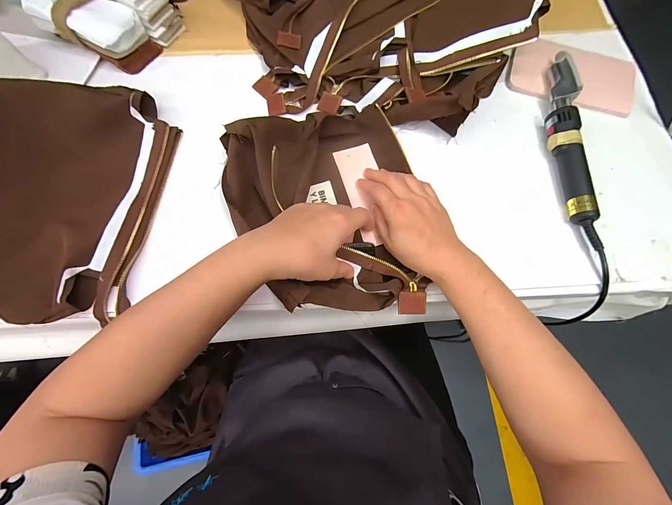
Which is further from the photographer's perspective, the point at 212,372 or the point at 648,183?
the point at 212,372

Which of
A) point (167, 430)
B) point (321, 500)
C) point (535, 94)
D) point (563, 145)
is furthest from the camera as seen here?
point (167, 430)

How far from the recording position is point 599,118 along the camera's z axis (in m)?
0.438

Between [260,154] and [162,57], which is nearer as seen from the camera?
[260,154]

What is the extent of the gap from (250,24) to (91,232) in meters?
0.400

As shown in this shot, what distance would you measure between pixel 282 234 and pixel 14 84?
41.7 centimetres

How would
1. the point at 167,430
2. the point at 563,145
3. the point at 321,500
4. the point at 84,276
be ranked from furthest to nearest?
the point at 167,430 → the point at 563,145 → the point at 84,276 → the point at 321,500

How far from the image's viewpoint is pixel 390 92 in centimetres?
41.5

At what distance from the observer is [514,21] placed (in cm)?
40.4

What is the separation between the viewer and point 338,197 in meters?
0.393

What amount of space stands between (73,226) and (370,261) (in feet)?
1.185

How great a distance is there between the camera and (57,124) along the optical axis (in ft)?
1.246

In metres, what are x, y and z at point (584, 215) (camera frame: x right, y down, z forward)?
(0.308, -0.046, 0.369)

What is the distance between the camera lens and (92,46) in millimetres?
452

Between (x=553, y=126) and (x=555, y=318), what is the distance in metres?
0.309

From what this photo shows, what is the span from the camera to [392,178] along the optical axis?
0.365 meters

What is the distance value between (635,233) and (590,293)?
0.308 ft

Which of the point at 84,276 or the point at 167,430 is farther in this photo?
the point at 167,430

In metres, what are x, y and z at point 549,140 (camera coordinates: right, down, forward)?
(0.294, -0.154, 0.410)

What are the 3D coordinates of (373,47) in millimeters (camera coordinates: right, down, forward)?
(53, -290, 420)

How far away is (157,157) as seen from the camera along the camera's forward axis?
1.341 ft

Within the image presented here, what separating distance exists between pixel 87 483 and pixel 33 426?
0.063 m

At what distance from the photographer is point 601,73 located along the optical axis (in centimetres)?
46.7
